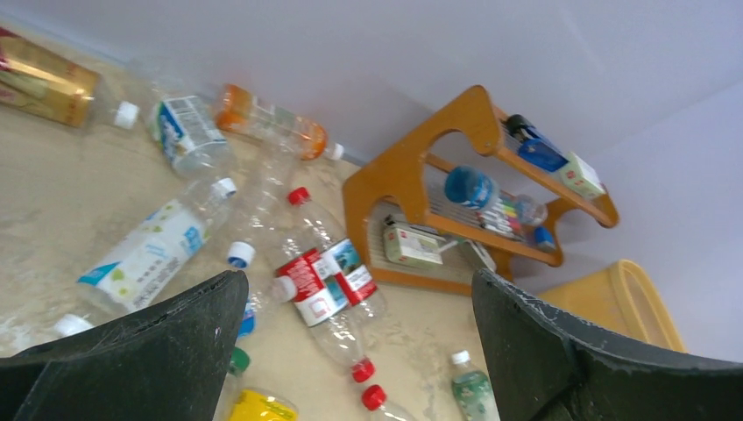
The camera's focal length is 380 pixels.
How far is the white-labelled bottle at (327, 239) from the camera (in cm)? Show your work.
Actual size: about 22.4 cm
Edges: (297, 188), (375, 319)
Size in pixels = sqrt((375 - 297)^2 + (319 - 188)^2) = 152 px
Depth = focal length * actual size / size in pixels = 380 * 22.4 / 152 = 56.0 cm
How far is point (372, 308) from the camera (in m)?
0.55
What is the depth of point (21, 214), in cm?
36.2
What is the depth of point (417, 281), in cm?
70.0
